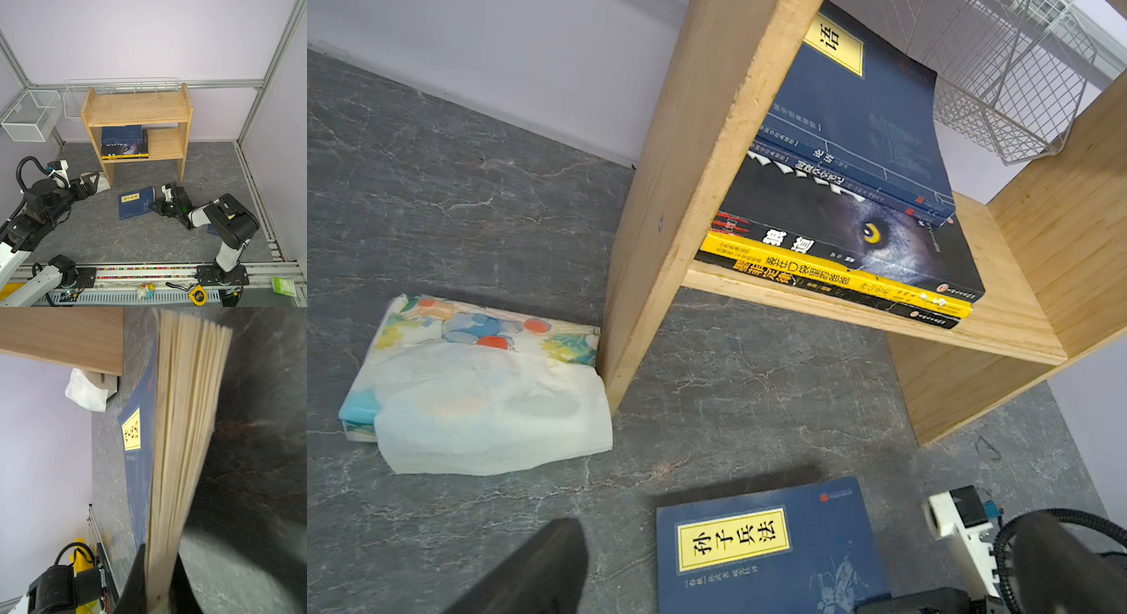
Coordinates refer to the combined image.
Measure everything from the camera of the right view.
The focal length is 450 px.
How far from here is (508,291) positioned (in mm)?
454

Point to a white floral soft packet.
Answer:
(469, 389)

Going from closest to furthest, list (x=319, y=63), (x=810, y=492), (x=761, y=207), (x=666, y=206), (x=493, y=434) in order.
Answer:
(x=761, y=207) < (x=666, y=206) < (x=493, y=434) < (x=810, y=492) < (x=319, y=63)

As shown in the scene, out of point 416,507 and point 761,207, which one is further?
point 416,507

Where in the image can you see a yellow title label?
[733, 541]

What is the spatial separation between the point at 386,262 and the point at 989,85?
0.656m

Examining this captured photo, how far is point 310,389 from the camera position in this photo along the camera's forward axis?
364 mm

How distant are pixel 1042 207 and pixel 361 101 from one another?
703 millimetres

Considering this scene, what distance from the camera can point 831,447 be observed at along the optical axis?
486mm

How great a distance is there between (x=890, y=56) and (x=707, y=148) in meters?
0.224

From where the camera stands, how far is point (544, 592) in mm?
89

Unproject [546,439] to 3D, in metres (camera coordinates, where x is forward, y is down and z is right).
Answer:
(0.353, 0.089, -0.118)

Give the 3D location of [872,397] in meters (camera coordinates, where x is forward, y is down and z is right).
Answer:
(0.547, 0.108, 0.200)

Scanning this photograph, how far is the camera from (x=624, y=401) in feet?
1.427

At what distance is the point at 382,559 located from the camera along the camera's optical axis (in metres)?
0.326

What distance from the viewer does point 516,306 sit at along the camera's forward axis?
44.9cm

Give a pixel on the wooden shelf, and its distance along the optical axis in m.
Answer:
(718, 127), 0.193 m

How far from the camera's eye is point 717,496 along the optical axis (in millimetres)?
417

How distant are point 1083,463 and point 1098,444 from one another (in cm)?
4.2
